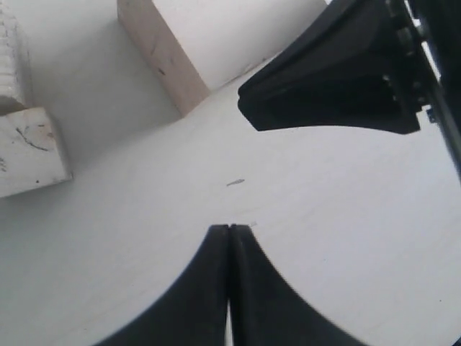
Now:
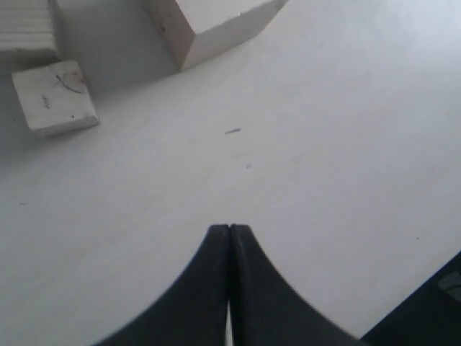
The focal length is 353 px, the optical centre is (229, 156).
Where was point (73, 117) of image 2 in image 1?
[38, 183]
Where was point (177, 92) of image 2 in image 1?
[170, 137]
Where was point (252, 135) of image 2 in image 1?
[258, 186]
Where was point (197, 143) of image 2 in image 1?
[193, 198]
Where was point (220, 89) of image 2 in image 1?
[221, 132]
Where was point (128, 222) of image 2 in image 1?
[108, 299]
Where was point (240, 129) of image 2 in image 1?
[243, 180]
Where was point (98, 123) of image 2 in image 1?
[72, 179]
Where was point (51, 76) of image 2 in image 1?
[10, 130]
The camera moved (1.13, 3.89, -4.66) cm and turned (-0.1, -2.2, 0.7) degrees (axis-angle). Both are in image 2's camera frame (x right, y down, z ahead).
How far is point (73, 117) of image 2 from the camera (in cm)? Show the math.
Same point in image 1: (38, 183)
Lens distortion: small
Corrected for the turn = (38, 183) rotated by (0.1, 2.2, -0.7) degrees = (56, 184)
Shift in y = 184 − 117 = 67 px
Pixels from centre = 184 − 156 = 28 px
Depth = (focal length × move down − pixels from centre × move ahead) / shift = (353 × 3.89 − 28 × (-4.66)) / 67 = (1373.17 − (-130.48)) / 67 = 1503.65 / 67 = 22.4 cm
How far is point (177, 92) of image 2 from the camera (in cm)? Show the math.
Same point in image 1: (170, 137)
Lens distortion: small
Corrected for the turn = (170, 137) rotated by (0.1, 2.2, -0.7) degrees = (184, 137)
Shift in y = 137 − 92 = 45 px
Pixels from centre = 137 − 156 = -19 px
Depth = (focal length × move down − pixels from centre × move ahead) / shift = (353 × 3.89 − (-19) × (-4.66)) / 45 = (1373.17 − 88.54) / 45 = 1284.63 / 45 = 28.5 cm
